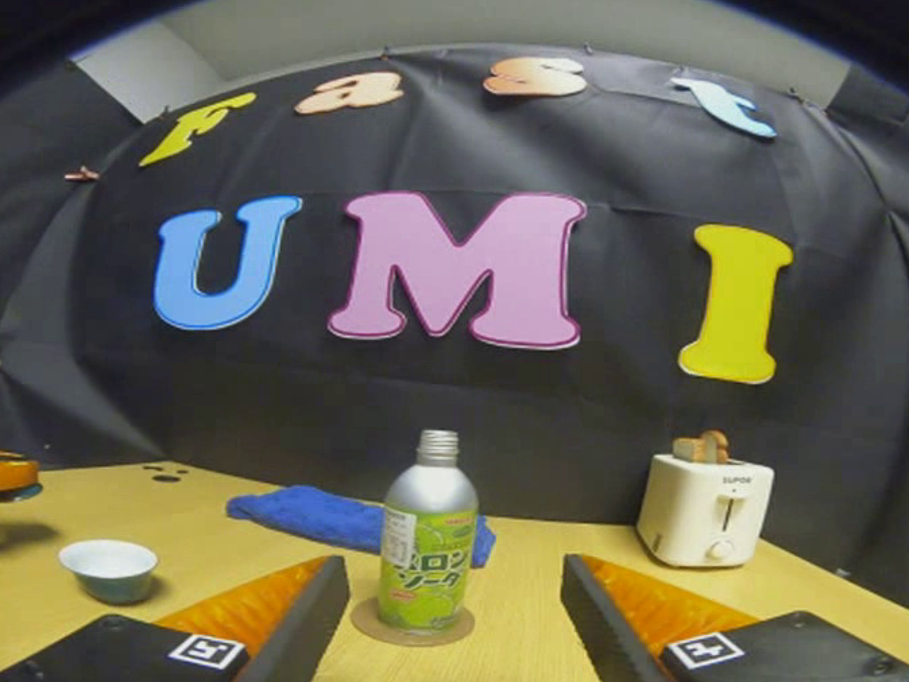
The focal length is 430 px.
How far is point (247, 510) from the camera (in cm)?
50.9
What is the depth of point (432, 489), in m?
0.279
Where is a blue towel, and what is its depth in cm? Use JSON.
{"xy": [300, 511], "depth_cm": 51.9}
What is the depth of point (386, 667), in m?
0.241
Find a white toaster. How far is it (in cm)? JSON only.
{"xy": [707, 498], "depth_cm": 39.8}
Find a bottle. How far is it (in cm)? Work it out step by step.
Position in the image: (432, 498)
Edge pixels: (383, 529), (475, 534)
Apparent size = sqrt((475 - 383)^2 + (534 - 529)^2) = 92 px
Actual size ≈ 6.3 cm
Depth = focal length * actual size / apparent size = 430 * 6.3 / 92 = 29.4 cm
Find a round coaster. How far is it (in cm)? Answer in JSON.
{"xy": [366, 615], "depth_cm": 31.0}
